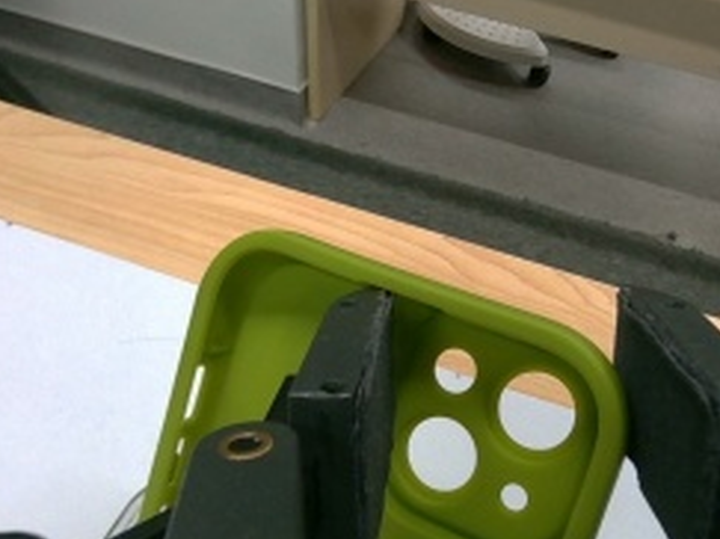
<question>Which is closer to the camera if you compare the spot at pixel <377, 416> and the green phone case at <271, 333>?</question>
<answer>the spot at pixel <377, 416></answer>
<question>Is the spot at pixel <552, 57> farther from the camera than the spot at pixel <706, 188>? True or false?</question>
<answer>true</answer>
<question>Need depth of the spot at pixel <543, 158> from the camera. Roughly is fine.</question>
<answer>5ft</answer>
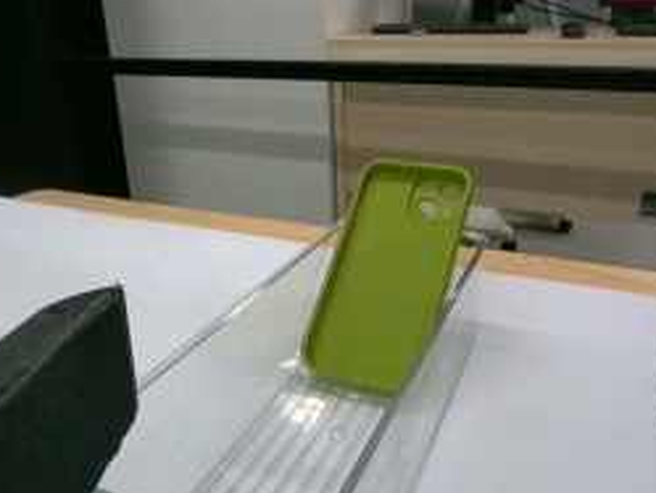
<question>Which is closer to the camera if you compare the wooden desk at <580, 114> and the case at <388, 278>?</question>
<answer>the case</answer>
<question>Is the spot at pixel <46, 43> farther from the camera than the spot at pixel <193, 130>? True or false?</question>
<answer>false</answer>
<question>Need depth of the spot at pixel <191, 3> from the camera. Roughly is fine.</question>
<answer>5ft</answer>
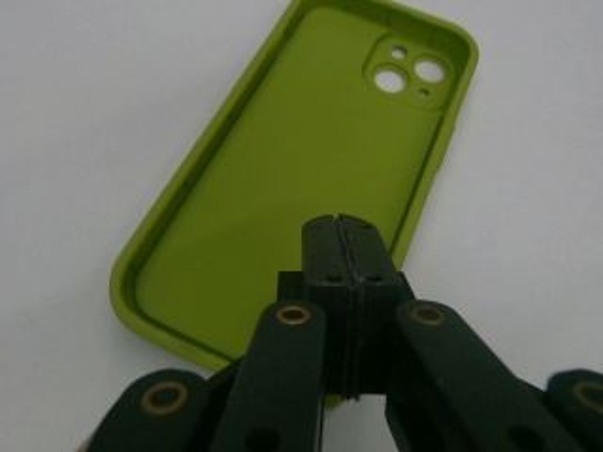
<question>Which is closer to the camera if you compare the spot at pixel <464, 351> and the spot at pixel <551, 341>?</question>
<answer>the spot at pixel <464, 351></answer>
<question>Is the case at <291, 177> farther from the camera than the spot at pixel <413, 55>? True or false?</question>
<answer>false</answer>
